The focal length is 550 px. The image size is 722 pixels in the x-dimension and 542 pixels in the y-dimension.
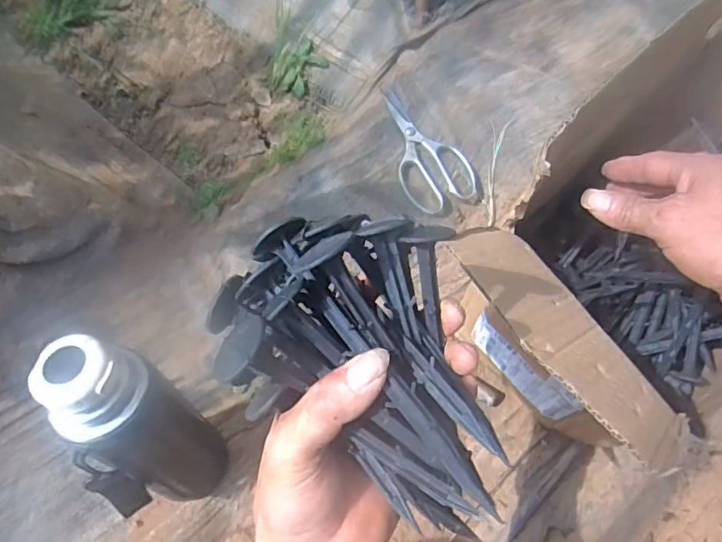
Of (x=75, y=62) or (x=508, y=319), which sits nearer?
(x=508, y=319)

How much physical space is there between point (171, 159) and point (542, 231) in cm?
54.8

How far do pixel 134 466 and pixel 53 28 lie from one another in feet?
2.772

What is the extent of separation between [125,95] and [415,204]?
1.709ft

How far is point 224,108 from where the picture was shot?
0.890 m

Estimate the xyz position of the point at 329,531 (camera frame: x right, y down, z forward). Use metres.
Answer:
(-0.015, 0.125, 0.266)

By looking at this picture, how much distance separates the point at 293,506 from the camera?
0.255 m

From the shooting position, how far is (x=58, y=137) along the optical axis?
79.0cm

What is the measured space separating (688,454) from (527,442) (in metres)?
0.187

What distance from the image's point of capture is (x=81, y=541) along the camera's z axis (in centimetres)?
55.8

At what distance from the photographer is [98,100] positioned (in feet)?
2.943

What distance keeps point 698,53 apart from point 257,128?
0.589m

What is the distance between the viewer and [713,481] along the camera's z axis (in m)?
0.591

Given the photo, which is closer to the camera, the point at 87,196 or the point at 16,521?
the point at 16,521

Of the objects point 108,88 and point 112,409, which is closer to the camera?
point 112,409

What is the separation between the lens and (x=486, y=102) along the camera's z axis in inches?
30.99

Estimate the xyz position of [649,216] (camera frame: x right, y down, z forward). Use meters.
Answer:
(0.174, -0.033, 0.323)

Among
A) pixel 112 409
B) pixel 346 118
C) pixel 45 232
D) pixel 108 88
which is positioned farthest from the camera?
pixel 108 88

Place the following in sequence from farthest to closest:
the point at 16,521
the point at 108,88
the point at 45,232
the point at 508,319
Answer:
1. the point at 108,88
2. the point at 45,232
3. the point at 16,521
4. the point at 508,319

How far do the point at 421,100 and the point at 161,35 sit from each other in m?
0.504

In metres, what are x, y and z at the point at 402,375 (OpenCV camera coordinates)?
(0.020, 0.049, 0.258)

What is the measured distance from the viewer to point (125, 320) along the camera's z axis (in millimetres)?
634

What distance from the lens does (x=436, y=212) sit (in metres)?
0.746
